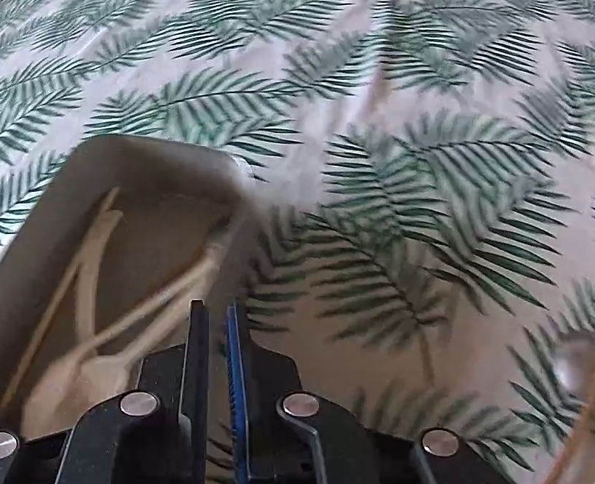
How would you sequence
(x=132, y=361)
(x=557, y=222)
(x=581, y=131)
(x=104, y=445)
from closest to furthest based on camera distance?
(x=104, y=445) → (x=132, y=361) → (x=557, y=222) → (x=581, y=131)

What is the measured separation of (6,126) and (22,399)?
0.900 feet

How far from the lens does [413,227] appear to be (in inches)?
10.89

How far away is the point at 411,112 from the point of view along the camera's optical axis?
33.0cm

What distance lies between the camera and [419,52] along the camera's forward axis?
14.62 inches

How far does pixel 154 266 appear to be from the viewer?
10.48 inches

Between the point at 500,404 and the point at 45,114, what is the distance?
1.392ft

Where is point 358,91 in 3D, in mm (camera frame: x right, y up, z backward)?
(52, 119, -345)

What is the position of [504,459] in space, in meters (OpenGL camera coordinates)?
(0.115, -0.115, -0.201)

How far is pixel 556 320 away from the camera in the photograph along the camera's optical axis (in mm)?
238

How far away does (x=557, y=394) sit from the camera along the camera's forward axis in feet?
0.71

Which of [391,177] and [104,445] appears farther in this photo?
[391,177]

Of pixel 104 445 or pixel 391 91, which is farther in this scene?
pixel 391 91

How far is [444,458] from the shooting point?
0.238ft

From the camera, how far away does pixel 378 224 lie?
11.01 inches

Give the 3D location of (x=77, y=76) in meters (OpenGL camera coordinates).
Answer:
(-0.214, 0.164, -0.383)

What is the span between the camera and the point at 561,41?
1.258 ft

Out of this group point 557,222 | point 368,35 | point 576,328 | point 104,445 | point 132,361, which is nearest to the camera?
point 104,445

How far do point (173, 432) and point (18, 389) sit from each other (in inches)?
8.31

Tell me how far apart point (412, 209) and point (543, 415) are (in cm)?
15.3

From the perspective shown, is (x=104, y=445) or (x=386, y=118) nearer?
(x=104, y=445)

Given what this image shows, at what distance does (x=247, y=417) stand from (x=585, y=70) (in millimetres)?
457

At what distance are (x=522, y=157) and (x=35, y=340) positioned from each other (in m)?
0.36
